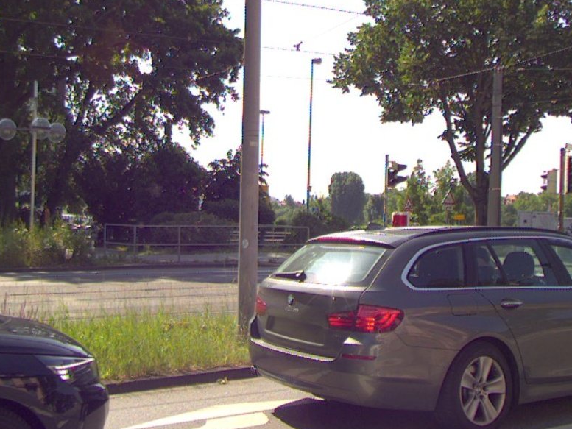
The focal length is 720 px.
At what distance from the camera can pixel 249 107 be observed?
26.4ft

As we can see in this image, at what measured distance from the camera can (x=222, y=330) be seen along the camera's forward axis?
8.01 m

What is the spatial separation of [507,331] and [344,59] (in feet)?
91.3

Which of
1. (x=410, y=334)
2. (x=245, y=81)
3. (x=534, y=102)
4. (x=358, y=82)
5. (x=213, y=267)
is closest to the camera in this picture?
(x=410, y=334)

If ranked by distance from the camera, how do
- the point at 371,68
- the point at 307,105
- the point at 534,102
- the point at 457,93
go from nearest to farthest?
the point at 534,102 → the point at 371,68 → the point at 457,93 → the point at 307,105

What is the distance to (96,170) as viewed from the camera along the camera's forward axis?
3934cm

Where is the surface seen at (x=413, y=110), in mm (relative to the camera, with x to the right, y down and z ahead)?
(6283, -5042, 36921)

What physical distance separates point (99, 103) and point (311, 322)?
133ft

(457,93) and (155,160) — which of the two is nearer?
(155,160)

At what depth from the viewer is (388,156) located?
77.4ft

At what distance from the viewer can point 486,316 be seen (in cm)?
543

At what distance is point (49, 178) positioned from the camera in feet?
143

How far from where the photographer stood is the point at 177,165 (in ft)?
105

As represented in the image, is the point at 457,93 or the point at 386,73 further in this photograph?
the point at 457,93

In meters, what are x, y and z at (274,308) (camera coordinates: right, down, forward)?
(-0.10, 0.70, 5.66)

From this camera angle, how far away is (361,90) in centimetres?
3493

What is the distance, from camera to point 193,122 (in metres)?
48.3

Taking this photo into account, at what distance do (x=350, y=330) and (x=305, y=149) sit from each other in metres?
44.4

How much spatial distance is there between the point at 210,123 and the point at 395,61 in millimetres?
18315

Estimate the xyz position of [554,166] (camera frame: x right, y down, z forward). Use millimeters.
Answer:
(6418, -1119, 18056)

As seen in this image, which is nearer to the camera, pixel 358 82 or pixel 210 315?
pixel 210 315

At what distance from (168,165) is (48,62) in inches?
273

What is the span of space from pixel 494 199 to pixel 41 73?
2011 cm
